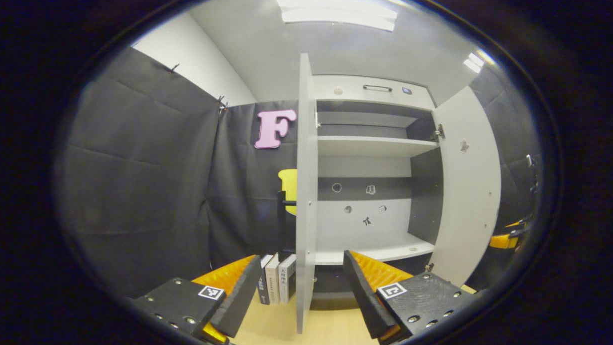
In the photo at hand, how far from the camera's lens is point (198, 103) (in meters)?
1.028

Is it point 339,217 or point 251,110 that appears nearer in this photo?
point 339,217

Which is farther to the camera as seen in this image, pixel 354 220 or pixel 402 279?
pixel 354 220

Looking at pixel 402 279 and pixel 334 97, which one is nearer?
pixel 402 279

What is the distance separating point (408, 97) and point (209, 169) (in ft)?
3.969

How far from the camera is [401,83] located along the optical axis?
54.1 cm

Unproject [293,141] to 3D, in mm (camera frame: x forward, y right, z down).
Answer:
(957, -75, -212)

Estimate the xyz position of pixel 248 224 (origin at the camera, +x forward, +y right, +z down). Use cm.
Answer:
(83.0, -32.8, 33.8)

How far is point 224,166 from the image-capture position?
919 mm

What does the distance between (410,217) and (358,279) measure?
2.650ft

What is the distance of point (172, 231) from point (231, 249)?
0.439 m

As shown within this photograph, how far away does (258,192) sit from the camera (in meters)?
0.878

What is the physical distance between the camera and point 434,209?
0.520m

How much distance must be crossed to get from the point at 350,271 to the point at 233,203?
87.6 cm

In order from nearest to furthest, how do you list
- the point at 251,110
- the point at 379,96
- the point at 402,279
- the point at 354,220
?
the point at 402,279, the point at 379,96, the point at 354,220, the point at 251,110

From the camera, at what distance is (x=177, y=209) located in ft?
2.523

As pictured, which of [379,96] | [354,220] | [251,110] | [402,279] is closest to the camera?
[402,279]

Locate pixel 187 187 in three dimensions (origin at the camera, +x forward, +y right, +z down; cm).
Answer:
(83.7, -78.1, 10.4)

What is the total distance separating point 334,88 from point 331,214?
0.607 meters

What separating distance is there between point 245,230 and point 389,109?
1.005m

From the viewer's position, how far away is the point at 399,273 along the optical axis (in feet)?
0.298

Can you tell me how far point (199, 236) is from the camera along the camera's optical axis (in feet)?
2.573

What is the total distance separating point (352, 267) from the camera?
123 millimetres
